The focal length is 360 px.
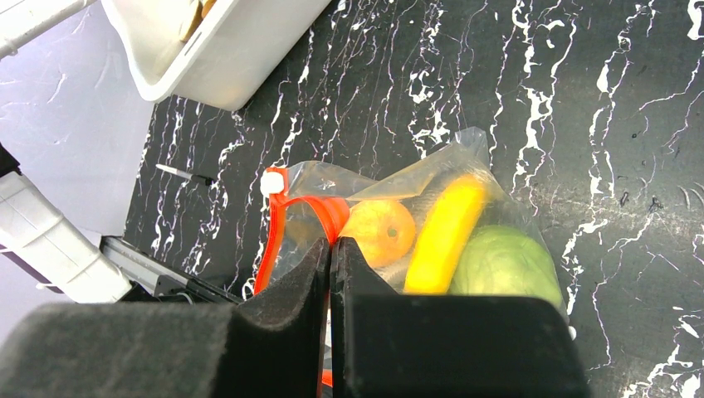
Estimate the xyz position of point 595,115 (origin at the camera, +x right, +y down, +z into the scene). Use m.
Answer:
(0.227, -0.081, 0.333)

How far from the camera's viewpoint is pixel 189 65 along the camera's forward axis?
433mm

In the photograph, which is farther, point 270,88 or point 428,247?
point 270,88

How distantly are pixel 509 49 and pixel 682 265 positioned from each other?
0.835 feet

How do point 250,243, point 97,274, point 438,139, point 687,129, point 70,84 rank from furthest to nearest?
point 70,84, point 250,243, point 97,274, point 438,139, point 687,129

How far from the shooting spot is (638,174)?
0.310m

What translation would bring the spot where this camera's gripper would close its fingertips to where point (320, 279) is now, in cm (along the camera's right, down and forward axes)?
(-0.1, 0.5, -4.3)

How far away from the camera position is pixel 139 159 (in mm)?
727

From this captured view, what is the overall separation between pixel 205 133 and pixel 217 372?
65.6 centimetres

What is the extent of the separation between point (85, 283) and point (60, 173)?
13.75 inches

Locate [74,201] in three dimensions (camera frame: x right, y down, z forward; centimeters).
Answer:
(-53.5, -0.1, 68.5)

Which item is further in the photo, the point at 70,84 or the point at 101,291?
the point at 70,84

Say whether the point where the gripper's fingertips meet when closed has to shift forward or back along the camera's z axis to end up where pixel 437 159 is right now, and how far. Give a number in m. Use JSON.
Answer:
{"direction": "forward", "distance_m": 0.252}

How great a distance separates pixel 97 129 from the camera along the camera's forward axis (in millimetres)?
690

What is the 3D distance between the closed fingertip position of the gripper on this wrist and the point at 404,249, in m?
0.164

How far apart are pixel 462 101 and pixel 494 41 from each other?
72mm

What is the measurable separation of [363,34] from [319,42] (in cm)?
7.4

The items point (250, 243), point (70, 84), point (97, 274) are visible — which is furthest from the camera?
point (70, 84)

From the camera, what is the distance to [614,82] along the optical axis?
329mm

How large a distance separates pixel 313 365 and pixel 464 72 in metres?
0.391

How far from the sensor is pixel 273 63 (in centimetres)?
53.6

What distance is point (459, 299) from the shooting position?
1.39 inches

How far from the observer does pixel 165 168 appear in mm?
672

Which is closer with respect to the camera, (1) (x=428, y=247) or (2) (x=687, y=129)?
(1) (x=428, y=247)

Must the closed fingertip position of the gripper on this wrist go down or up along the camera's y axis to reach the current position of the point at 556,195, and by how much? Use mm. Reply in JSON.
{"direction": "up", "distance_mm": 24}

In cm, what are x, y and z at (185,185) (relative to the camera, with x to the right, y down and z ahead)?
(-29.5, -3.1, 63.5)

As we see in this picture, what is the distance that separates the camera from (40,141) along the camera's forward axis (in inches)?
24.56
